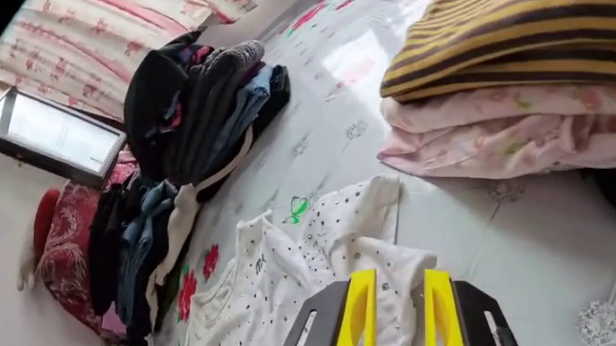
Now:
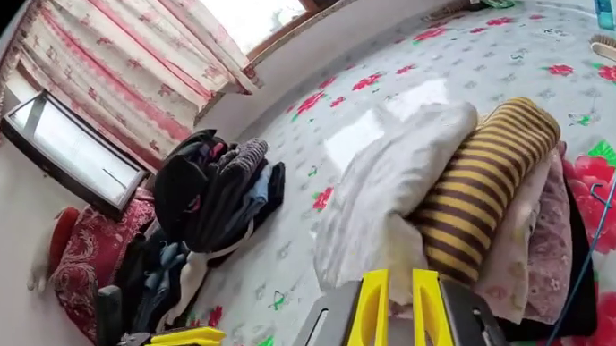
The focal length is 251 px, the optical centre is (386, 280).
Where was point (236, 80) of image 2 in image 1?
[218, 12]
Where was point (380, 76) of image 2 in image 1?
out of view
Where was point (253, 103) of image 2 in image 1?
[239, 32]
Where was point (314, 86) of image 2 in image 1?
[310, 4]
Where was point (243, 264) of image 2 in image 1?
[243, 182]
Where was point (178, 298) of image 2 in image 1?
[166, 249]
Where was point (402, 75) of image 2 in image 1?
out of view
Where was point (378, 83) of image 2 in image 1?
out of view
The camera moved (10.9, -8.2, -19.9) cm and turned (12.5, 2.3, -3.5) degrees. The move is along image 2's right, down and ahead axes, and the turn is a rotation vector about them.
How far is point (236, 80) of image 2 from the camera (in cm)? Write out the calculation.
Match in image 1: (218, 12)
Lens distortion: too large to triangulate
Depth by eye ≈ 119.0 cm
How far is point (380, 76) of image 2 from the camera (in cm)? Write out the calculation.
Match in image 1: out of view, so can't triangulate
Depth by eye ≈ 97.2 cm
